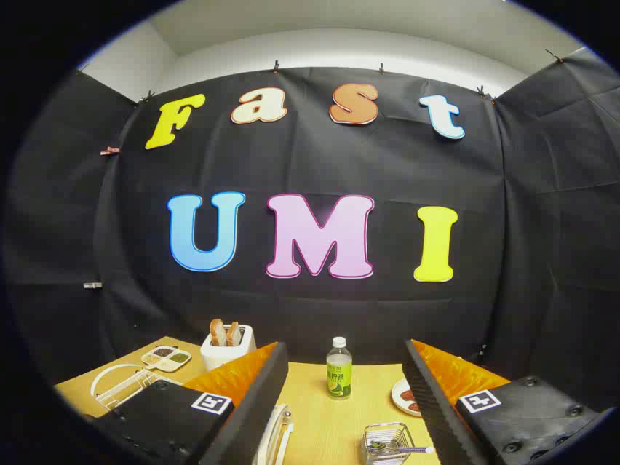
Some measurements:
Using depth, how far is the white toaster at <227, 349> from the spot at <511, 165> (cm)? Round it.
Answer: 124cm
farther from camera: the small divided tray at <166, 356> than the spot at <455, 110>? True or false?
Answer: false
Of the white toaster at <227, 349> and the spot at <396, 174>, which one is farther from the camera?
Answer: the spot at <396, 174>
Find the depth of the spot at <358, 223>. Use cm. Round it.
Answer: 75cm
Where along the depth axis is the spot at <469, 273>, counting from the camera (cm)? Round it.
Answer: 72cm
Find the distance between the spot at <358, 318> and the camera. Use cm. Round it.
Answer: 72cm
At what distance from the camera does the spot at <511, 165> appear (cm)? Round it.
Answer: 70cm
